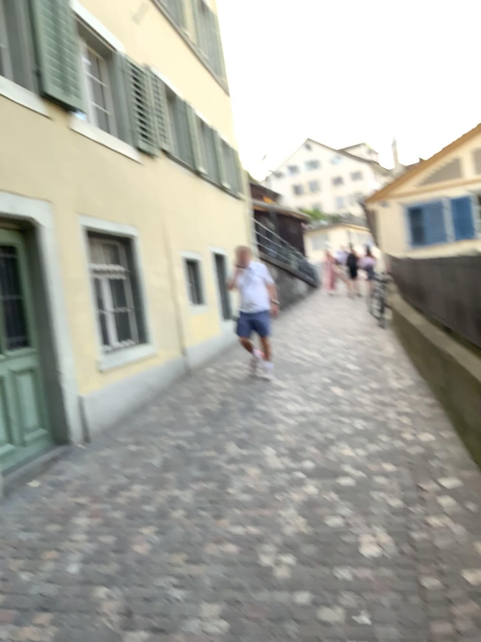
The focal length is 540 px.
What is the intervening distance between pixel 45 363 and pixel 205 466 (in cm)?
181

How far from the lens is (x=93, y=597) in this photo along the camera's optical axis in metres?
2.60

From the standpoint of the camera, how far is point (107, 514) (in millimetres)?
3531

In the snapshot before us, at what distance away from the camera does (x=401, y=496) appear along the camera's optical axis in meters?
3.25

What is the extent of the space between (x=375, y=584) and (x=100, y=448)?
10.2 ft

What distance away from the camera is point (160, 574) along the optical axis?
2725mm

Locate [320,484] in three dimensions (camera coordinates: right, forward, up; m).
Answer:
(0.53, 3.61, -1.10)

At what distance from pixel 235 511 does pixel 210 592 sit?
0.86m

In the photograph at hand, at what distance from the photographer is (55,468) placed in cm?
445

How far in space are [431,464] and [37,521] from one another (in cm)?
263

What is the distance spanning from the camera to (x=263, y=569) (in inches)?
105

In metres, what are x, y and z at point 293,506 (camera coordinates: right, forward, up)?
(0.32, 3.33, -1.16)

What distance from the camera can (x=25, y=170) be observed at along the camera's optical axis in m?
4.91

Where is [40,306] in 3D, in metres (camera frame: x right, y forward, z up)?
(-1.83, 4.89, 0.12)

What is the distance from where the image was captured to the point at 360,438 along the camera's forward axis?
4355mm

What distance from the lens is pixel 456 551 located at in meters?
2.60

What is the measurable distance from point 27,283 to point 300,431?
275 cm
